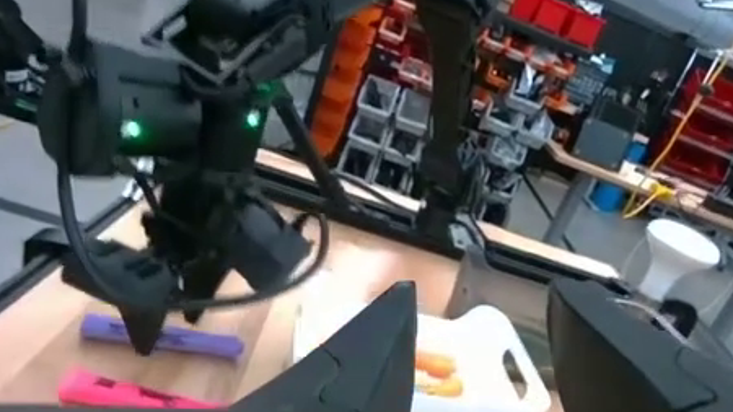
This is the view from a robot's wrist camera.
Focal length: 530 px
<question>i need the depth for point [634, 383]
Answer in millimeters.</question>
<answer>That's 65 millimeters.</answer>
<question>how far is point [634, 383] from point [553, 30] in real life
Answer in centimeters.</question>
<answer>About 229.5 centimeters.</answer>
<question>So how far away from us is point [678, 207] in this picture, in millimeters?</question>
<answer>Somewhere near 2198 millimeters.</answer>
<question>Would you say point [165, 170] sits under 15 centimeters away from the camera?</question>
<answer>No</answer>
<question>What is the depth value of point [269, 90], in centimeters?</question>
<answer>Around 35.6 centimeters.</answer>
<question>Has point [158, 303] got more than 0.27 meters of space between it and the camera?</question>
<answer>Yes</answer>
